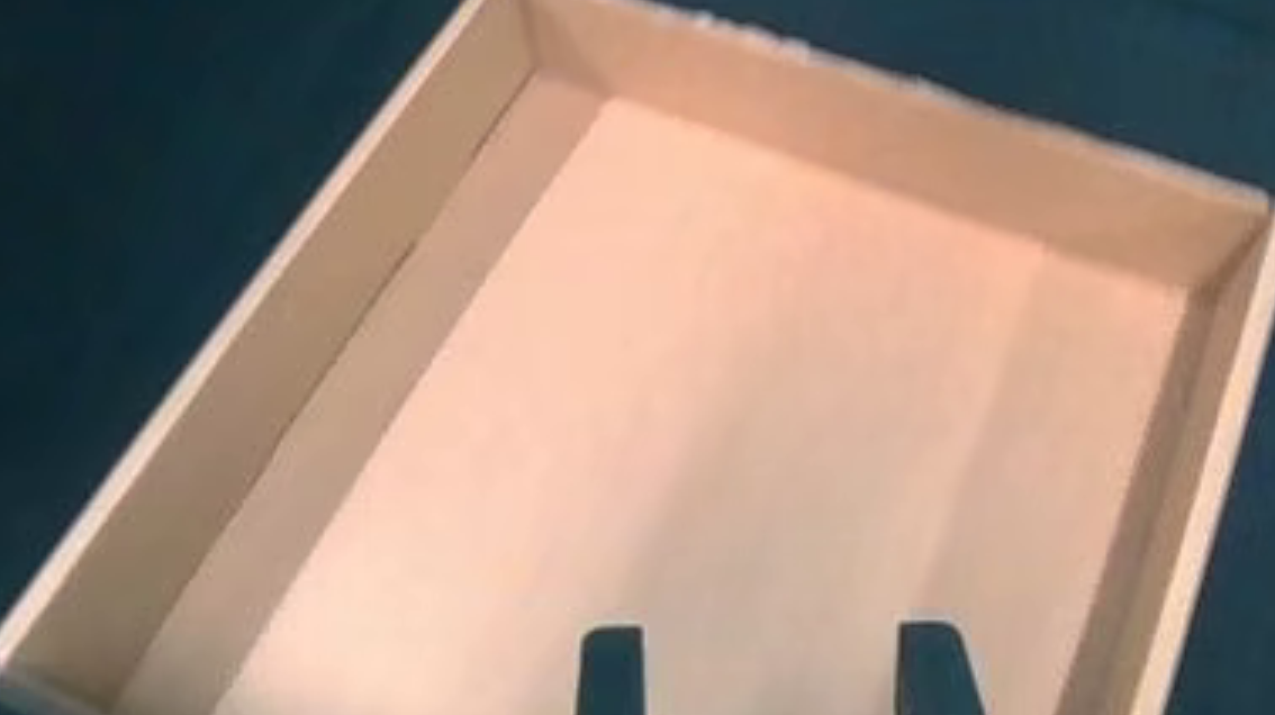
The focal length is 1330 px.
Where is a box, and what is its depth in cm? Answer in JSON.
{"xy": [747, 345], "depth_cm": 32.0}
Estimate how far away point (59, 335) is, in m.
0.332
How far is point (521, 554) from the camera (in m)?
0.293
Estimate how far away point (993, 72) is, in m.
0.365
